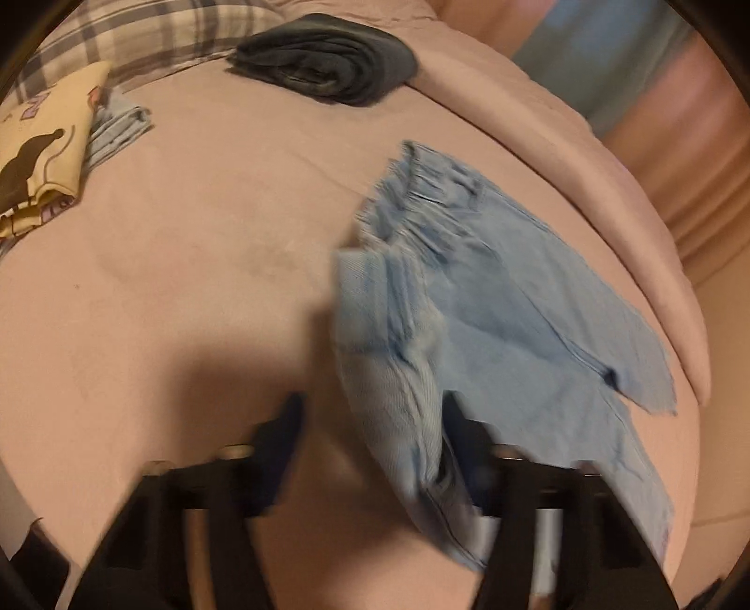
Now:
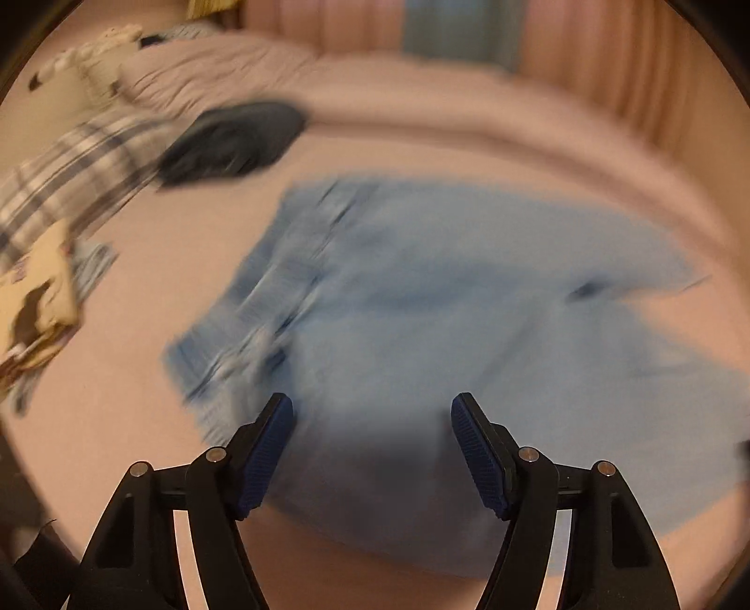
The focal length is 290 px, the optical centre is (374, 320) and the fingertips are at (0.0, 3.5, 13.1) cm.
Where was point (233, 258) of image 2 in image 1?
[315, 194]
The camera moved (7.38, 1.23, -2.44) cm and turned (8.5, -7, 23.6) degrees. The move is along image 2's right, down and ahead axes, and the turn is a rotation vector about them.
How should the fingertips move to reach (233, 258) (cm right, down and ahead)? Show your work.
Match in image 1: (315, 194)
Lens distortion: too large to triangulate
Depth ~ 20.7 cm
Right of the camera ~ -11.2 cm
Down from the camera ~ -4.9 cm
From the fingertips = (right, down, depth) - fingertips = (-11.2, -4.9, 20.7) - (0.0, 3.5, 13.1) = (-11.2, -8.4, 7.6) cm
Would the fingertips close on that exact spot? no
